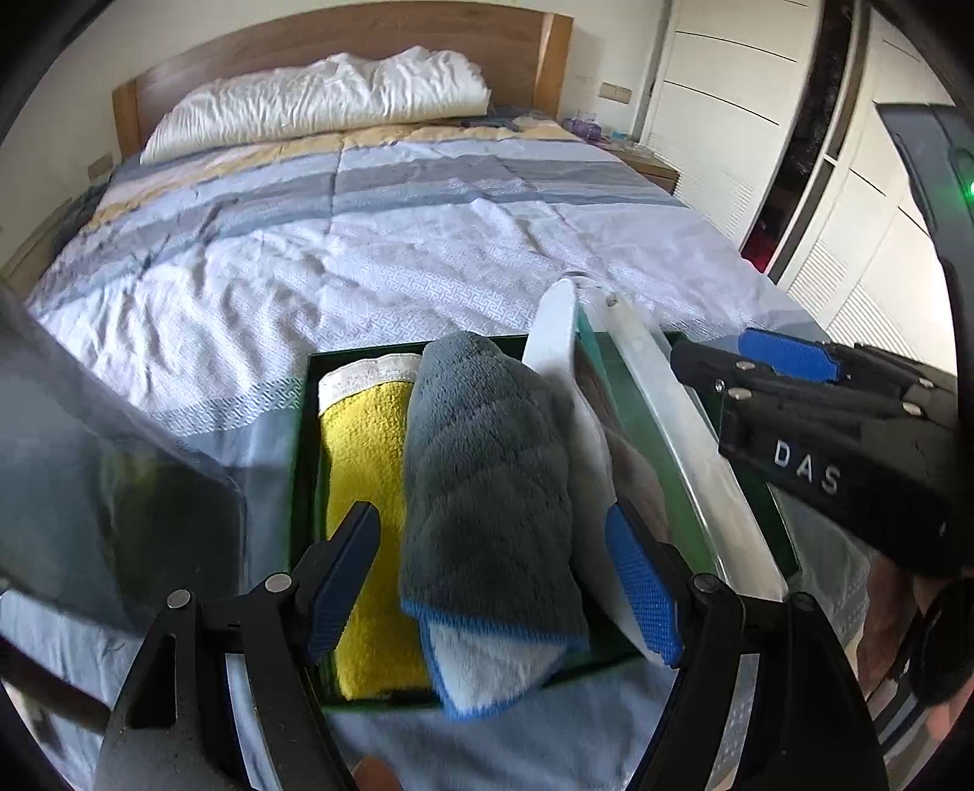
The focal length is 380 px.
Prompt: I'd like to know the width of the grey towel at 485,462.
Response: Maybe 7.0 cm.

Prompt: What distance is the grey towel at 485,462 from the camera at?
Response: The grey towel at 485,462 sits about 15.8 cm away.

